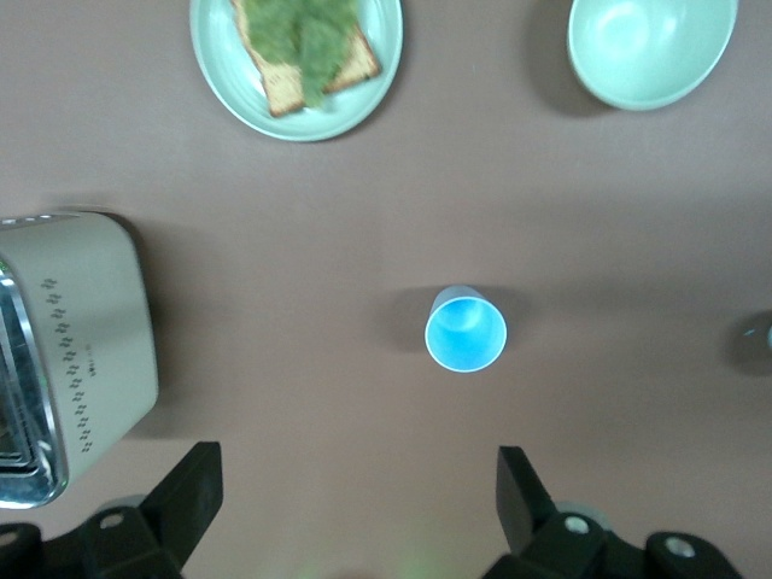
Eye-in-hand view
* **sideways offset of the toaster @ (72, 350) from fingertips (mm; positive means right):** -273
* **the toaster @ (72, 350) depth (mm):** 414
